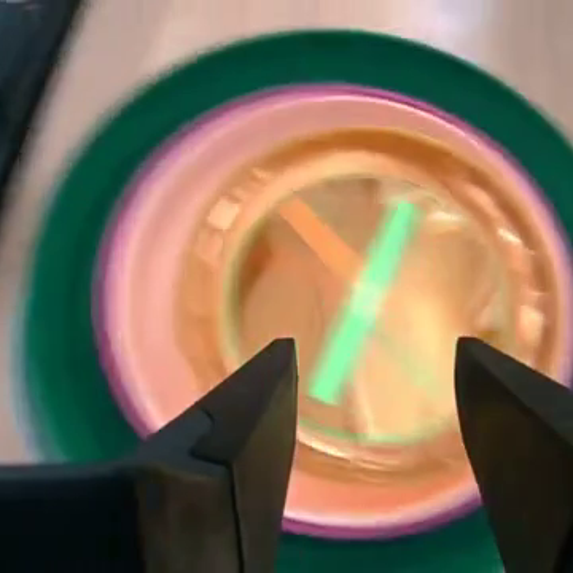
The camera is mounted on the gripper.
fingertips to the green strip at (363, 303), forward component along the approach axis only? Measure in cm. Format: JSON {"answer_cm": 9.9}
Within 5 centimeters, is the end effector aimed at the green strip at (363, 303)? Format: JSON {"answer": true}
